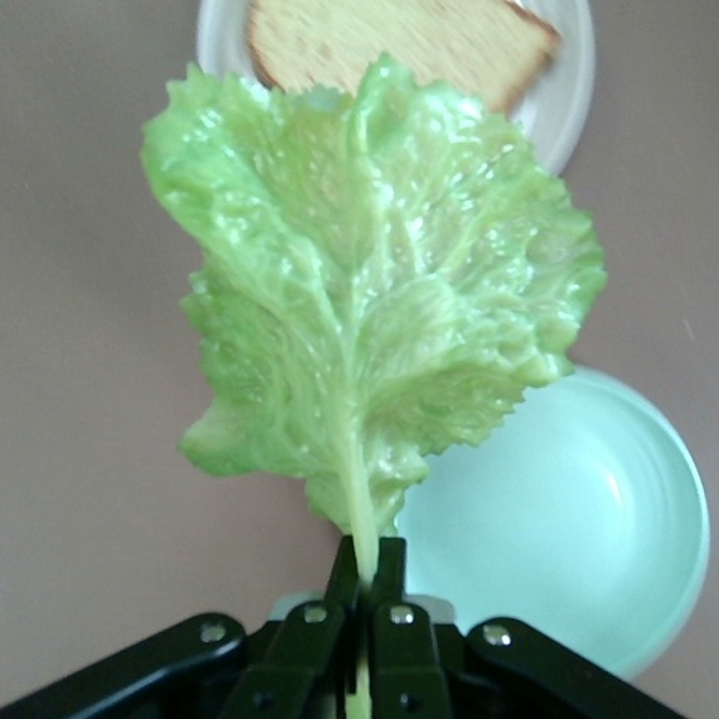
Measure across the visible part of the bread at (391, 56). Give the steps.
True size ~ 15.2 cm
Edge pixels: (250, 56), (553, 56)
Apparent size = 553 - 250 = 303 px
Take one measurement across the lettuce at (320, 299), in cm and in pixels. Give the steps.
True size ~ 11.1 cm
Edge pixels: (206, 471), (458, 94)
Apparent size = sqrt((458 - 206)**2 + (471 - 94)**2) = 453 px
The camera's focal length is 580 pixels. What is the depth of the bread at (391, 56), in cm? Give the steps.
Distance = focal length * true size / apparent size = 580 * 15.2 / 303 = 29.1 cm
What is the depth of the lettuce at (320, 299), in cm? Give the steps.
Distance = focal length * true size / apparent size = 580 * 11.1 / 453 = 14.2 cm
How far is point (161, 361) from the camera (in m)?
0.331
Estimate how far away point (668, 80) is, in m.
0.314
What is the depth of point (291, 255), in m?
0.125
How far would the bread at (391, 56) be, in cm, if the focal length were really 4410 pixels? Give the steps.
Distance = focal length * true size / apparent size = 4410 * 15.2 / 303 = 221.2 cm
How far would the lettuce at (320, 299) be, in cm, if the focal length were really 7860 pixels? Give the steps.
Distance = focal length * true size / apparent size = 7860 * 11.1 / 453 = 192.6 cm
